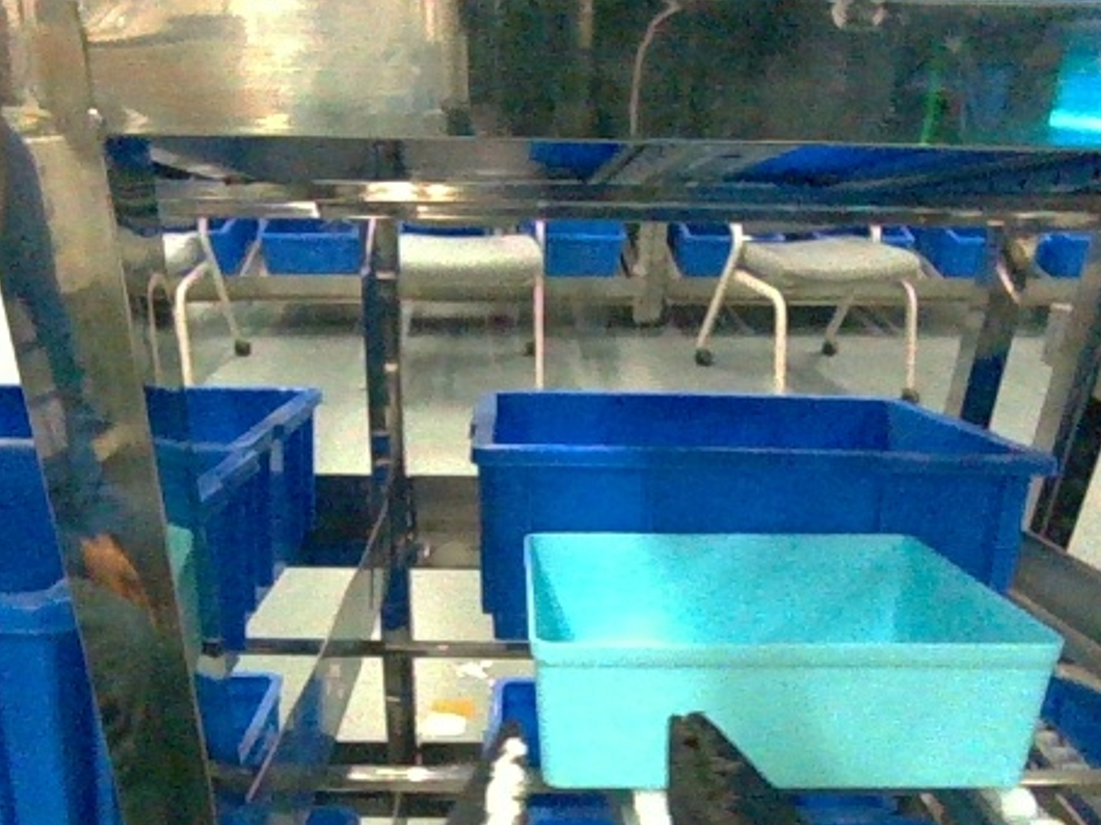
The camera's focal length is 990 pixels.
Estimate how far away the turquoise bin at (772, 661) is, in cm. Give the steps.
Real size ≈ 30.7 cm
Opposite edges: (537, 661), (1056, 661)
Size in pixels = 1056 − 537 = 519 px
Distance from the camera = focal length × real size / size in pixels = 990 × 30.7 / 519 = 58.6 cm
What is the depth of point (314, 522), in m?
1.135
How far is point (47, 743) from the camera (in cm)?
44.8
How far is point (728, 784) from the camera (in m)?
0.086
